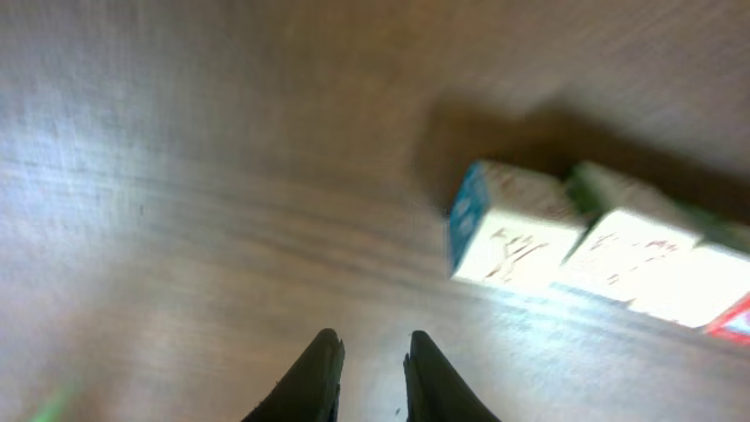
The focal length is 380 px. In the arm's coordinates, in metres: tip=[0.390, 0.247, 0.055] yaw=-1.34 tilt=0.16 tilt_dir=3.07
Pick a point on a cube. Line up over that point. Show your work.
Cube: at (513, 224)
Going straight down, the gripper lands at: (380, 210)
Offset right in the picture: about 0.039 m
Offset up in the picture: about 0.019 m, ignoring height (the point only appears below the landing spot because of the viewpoint)
Picture right, in the arm's axes = (cos(yaw), sin(yaw)) = (cos(-1.34), sin(-1.34)) = (0.229, -0.973)
Picture up, in the arm's axes = (-sin(yaw), cos(yaw)) = (0.973, 0.229)
Move = offset right * picture right + offset up * picture up = 0.039 * (0.229, -0.973) + 0.019 * (0.973, 0.229) = (0.027, -0.034) m
Goal = tip + move = (0.390, 0.247) + (0.027, -0.034) = (0.417, 0.213) m
Length of the move = sqrt(0.027^2 + (-0.034)^2) = 0.043 m
Already lined up (within 0.02 m)? 0.043 >= 0.02, so no
